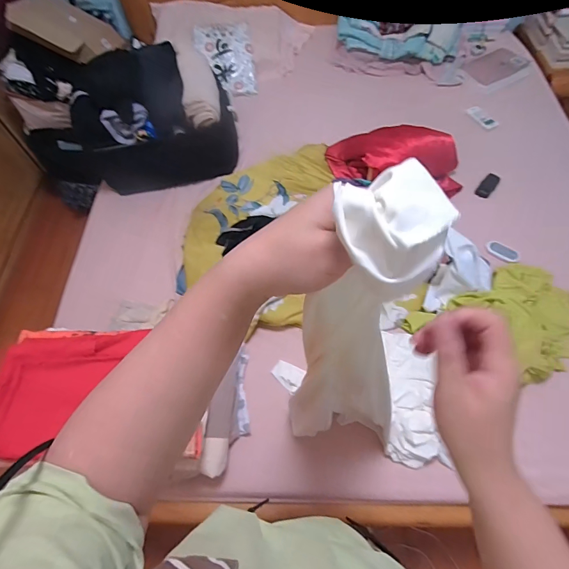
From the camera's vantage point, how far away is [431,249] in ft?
0.681

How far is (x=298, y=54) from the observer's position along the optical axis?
5.199 ft

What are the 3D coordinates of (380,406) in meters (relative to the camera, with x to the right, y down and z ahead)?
(0.183, 0.234, 0.686)

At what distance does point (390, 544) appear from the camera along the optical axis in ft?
3.847

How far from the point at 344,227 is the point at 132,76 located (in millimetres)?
1144

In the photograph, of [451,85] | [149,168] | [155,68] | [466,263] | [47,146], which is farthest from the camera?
[47,146]

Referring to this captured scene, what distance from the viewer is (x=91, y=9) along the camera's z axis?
1.677m

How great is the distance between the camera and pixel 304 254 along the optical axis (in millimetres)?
238

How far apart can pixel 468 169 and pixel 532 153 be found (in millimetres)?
221

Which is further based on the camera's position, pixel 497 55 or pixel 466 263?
pixel 497 55

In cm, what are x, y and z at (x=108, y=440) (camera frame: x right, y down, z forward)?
(-12.6, 11.2, 25.7)

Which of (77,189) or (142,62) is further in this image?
(77,189)

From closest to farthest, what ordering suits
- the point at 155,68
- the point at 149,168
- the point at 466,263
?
the point at 466,263 < the point at 155,68 < the point at 149,168

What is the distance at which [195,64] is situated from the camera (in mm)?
1162

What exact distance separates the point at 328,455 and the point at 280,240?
77.5 centimetres

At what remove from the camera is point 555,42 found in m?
1.514

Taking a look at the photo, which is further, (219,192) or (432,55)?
(432,55)

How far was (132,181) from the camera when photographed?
127.7cm

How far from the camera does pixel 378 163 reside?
1.064 meters

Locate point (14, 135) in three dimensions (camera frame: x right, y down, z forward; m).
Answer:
(-1.257, -0.692, 1.671)

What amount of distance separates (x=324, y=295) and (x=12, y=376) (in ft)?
2.286

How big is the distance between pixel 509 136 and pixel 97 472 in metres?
1.517

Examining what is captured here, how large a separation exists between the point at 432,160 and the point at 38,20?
1.443m
